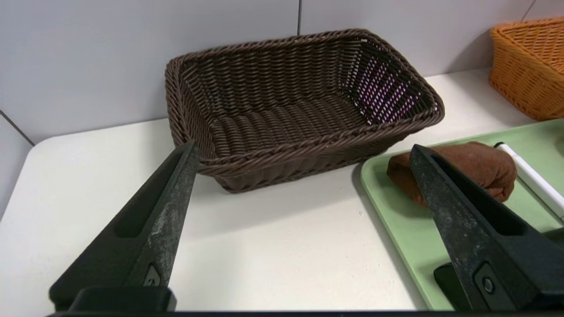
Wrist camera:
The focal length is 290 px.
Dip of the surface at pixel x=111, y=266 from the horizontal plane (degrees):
18
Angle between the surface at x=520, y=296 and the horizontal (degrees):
87
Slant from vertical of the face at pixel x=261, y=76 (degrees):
8
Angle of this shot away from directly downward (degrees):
40
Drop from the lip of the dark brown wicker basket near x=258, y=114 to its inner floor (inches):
3.7
